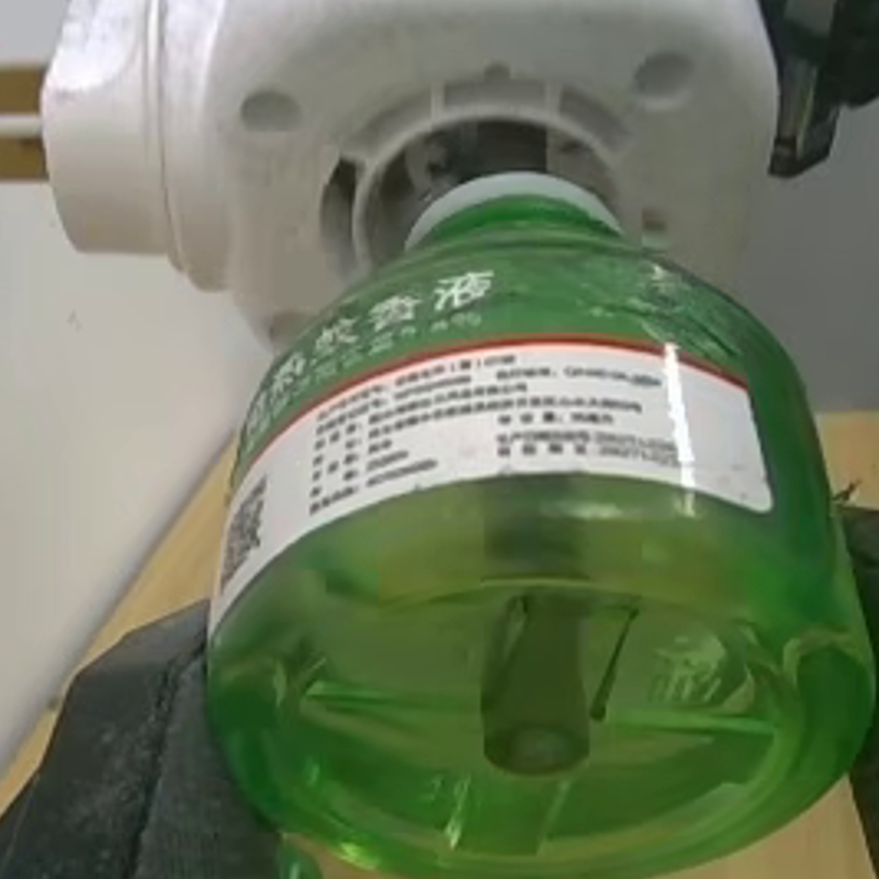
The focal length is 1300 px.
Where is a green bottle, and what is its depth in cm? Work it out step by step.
Pixel: (538, 617)
Endpoints: (228, 531), (837, 531)
Apparent size = 837 - 228 = 609 px
Physical size ≈ 3.9 cm
Distance = focal length × physical size / apparent size = 1300 × 3.9 / 609 = 8.3 cm
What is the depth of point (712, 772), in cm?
8.7
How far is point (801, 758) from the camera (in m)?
0.084
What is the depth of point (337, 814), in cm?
8.8
